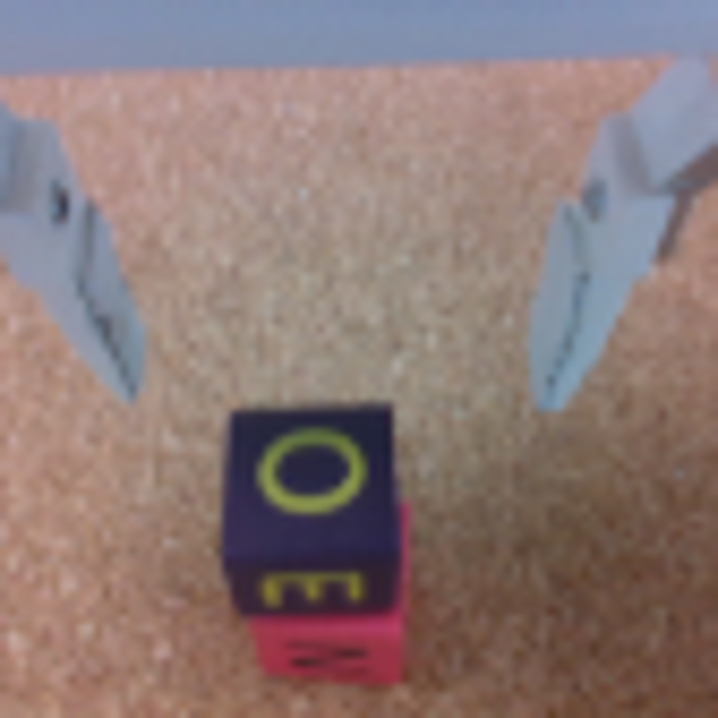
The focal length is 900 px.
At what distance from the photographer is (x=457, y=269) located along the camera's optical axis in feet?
0.998

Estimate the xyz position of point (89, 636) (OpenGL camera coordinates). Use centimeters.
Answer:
(-7.1, -7.1, -23.1)

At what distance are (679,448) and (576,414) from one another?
0.100 ft

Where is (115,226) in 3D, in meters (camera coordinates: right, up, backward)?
(-0.088, 0.047, -0.315)

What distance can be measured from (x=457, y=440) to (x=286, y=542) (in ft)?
0.330

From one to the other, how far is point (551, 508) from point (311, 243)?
123mm

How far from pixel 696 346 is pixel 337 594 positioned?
0.157 metres

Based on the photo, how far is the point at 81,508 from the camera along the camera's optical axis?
0.252 m

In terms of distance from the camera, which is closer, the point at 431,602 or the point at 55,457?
the point at 431,602

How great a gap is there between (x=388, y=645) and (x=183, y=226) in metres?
0.173

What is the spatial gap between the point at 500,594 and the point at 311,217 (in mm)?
148

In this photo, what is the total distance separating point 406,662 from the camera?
0.742 feet

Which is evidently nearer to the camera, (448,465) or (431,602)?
(431,602)

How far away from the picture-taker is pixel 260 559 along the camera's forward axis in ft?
0.573

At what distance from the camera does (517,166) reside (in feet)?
1.095

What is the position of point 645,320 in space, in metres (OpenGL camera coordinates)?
(0.090, 0.013, -0.291)

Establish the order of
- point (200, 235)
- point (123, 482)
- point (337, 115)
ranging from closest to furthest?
point (123, 482)
point (200, 235)
point (337, 115)

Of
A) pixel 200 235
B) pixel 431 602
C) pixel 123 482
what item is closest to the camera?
pixel 431 602

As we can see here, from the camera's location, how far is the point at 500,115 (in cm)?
35.1

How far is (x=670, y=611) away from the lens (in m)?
0.235

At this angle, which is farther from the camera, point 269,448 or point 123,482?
point 123,482

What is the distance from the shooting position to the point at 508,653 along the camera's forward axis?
229 mm

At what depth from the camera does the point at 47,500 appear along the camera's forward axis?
25.3cm
